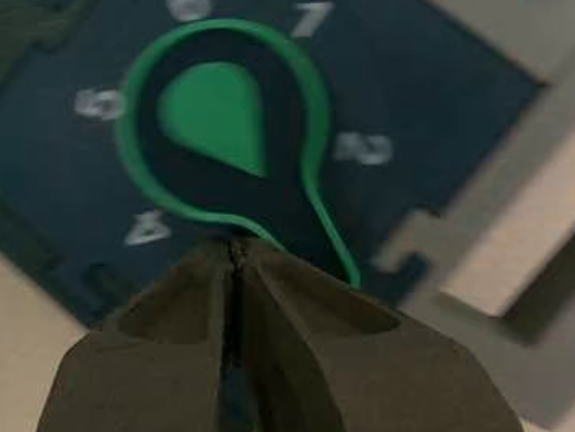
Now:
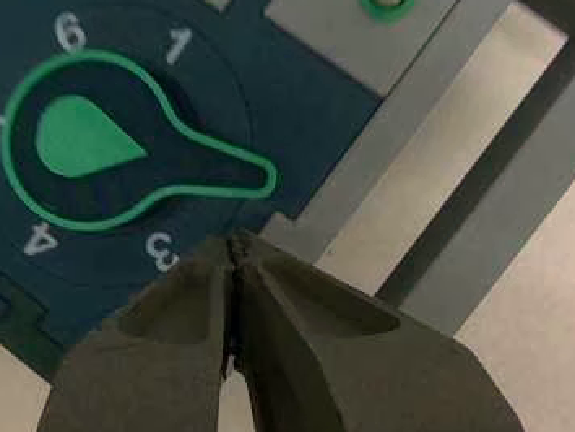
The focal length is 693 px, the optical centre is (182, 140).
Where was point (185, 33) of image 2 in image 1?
[324, 4]
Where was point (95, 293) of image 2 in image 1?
hidden
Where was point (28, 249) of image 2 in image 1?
[130, 239]
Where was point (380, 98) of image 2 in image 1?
[540, 83]
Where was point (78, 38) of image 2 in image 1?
[201, 6]
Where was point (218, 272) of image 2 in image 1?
on the gripper
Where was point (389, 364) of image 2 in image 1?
on the gripper
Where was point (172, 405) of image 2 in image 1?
on the gripper
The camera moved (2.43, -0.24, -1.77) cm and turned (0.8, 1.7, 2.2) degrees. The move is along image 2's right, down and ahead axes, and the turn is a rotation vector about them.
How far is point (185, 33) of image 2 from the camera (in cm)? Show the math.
In image 1: (324, 4)
Lens distortion: small
Corrected for the turn = (324, 4) rotated by (-0.8, -1.7, -2.2) degrees = (297, 10)
Shift in x = 297 − 185 = 112 px
Pixels from centre = 297 − 182 = 115 px
Depth = (focal length × move right − pixels from centre × move ahead) ÷ shift = (693 × 2.43 − 115 × (-1.77)) ÷ 112 = (1683.99 − (-203.55)) ÷ 112 = 1887.54 ÷ 112 = 16.9 cm
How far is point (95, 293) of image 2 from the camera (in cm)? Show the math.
In image 1: hidden, so can't triangulate
Depth by eye ≈ 17.7 cm
